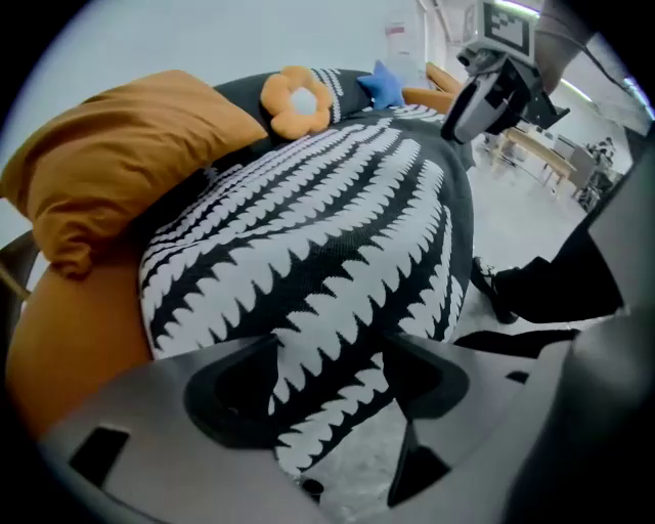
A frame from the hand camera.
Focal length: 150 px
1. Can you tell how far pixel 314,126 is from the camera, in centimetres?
45.0cm
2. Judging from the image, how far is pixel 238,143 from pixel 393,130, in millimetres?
416mm
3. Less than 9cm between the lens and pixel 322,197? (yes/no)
no
